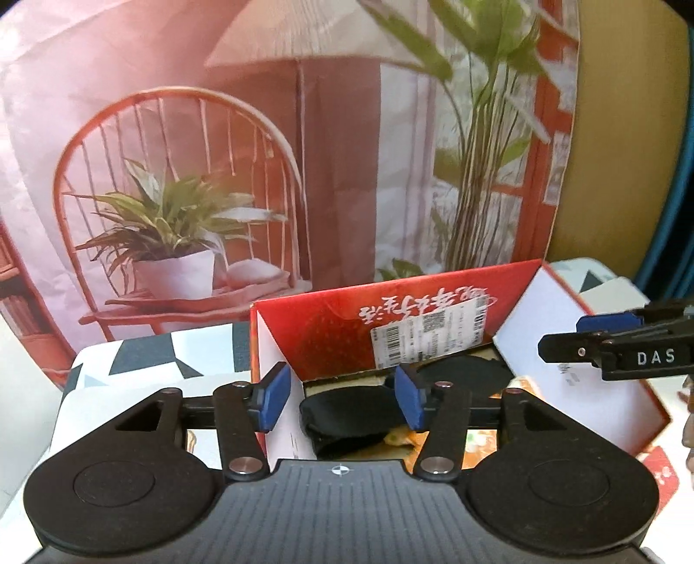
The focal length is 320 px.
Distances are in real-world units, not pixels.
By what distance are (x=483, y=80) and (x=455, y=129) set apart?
9.5 cm

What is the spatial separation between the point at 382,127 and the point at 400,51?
11.4 centimetres

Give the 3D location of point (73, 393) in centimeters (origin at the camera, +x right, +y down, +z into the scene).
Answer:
(-37.4, 14.4, 31.9)

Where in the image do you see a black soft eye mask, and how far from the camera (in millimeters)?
[347, 410], 271 millimeters

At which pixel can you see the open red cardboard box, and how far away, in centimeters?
[338, 330], 29.4 centimeters

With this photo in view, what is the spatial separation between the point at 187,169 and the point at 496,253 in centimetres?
55.4

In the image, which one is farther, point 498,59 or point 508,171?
point 508,171

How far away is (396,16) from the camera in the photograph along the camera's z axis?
0.300 metres

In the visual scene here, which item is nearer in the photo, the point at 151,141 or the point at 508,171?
the point at 151,141

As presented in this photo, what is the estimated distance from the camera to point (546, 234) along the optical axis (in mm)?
577

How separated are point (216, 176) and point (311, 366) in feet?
0.917

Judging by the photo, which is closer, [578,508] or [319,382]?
[578,508]

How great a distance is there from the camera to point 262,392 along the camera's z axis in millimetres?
99

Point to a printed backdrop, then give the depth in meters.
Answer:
[260, 174], 0.409 meters

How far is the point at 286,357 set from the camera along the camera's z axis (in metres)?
0.302

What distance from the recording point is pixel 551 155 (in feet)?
1.531

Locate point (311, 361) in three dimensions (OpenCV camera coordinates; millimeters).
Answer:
(-29, 69, 311)

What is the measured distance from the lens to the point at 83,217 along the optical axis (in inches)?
14.46

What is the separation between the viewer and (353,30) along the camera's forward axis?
30.8 cm

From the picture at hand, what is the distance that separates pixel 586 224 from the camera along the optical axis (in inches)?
21.46
